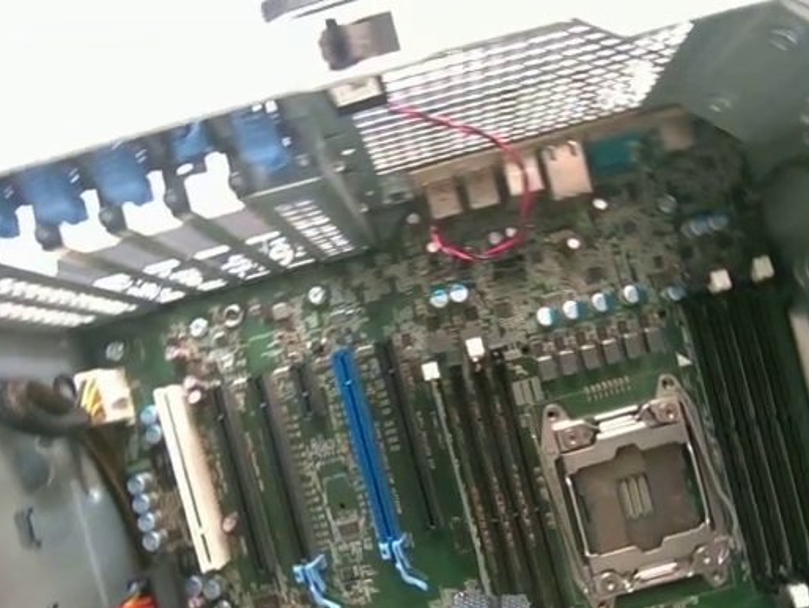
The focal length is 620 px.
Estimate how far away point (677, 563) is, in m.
0.291
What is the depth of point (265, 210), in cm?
20.0
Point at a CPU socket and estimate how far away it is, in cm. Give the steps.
Pixel: (631, 479)
Edges: (616, 411), (662, 583)
Size in pixels = √((662 - 616)² + (583 - 411)²) = 178 px
Actual size ≈ 8.4 cm
Distance from the camera = focal length · actual size / size in pixels = 620 · 8.4 / 178 = 29.3 cm
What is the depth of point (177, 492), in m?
0.296
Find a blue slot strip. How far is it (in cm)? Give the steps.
Pixel: (356, 405)
Edges: (333, 355), (408, 584)
Size in pixels = √((408 - 333)² + (584 - 355)²) = 241 px
Actual size ≈ 11.0 cm
Distance from the camera = focal length · actual size / size in pixels = 620 · 11.0 / 241 = 28.3 cm
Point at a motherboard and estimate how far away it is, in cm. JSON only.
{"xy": [394, 437], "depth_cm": 29.6}
